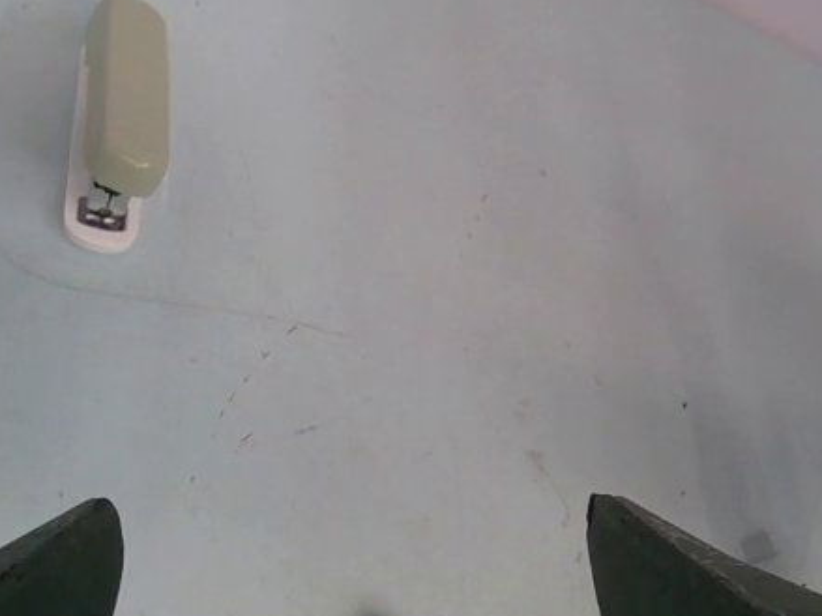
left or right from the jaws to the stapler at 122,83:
left
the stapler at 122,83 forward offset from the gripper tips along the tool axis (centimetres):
20.8
